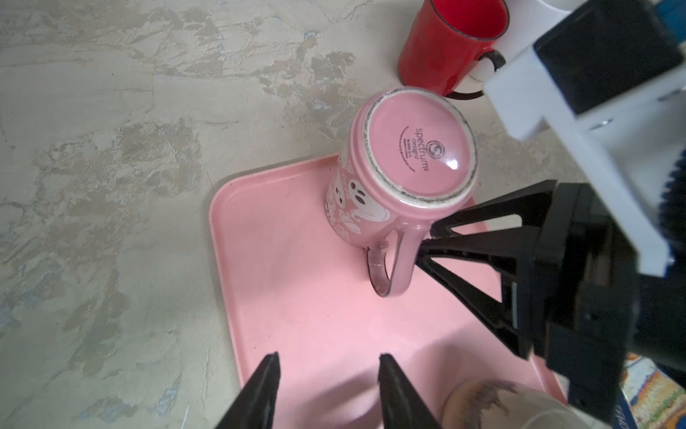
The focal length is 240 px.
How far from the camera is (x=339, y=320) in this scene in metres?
0.22

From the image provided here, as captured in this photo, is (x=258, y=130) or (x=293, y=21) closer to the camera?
(x=258, y=130)

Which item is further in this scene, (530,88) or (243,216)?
(243,216)

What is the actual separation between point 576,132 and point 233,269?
0.770ft

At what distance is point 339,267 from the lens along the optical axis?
9.22 inches

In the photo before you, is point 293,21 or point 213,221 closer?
point 213,221

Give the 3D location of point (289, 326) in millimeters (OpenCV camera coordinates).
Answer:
(-35, 99, 214)

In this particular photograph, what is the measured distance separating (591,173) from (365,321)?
0.613 ft

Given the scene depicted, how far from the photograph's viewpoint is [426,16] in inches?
9.44

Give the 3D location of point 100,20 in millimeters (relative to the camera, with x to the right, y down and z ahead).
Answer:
(-263, -202, 276)

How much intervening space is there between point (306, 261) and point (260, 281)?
4.5 cm

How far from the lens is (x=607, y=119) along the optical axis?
81 mm

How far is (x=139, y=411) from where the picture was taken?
18.6cm

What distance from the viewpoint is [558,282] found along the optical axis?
0.330ft

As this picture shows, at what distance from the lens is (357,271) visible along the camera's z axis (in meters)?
0.24

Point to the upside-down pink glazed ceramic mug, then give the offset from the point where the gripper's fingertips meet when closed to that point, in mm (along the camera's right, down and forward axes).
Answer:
[408, 148], offset (48, -83, 49)

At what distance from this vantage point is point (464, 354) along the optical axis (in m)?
0.23

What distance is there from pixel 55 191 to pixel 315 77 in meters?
0.28

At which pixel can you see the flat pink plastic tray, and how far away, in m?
[297,297], 0.221 m
